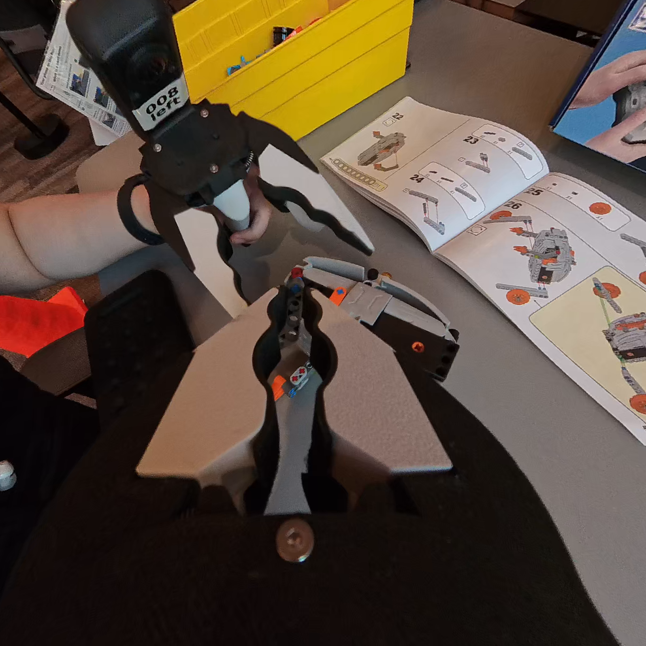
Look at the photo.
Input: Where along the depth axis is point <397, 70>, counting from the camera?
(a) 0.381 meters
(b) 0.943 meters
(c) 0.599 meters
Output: (a)
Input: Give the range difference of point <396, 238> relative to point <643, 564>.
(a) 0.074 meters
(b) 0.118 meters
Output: (b)
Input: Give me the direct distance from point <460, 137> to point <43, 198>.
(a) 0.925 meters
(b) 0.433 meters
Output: (b)
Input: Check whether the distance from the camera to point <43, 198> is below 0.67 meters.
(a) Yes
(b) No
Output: (a)
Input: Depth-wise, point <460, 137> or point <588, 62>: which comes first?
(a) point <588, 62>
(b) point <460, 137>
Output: (a)
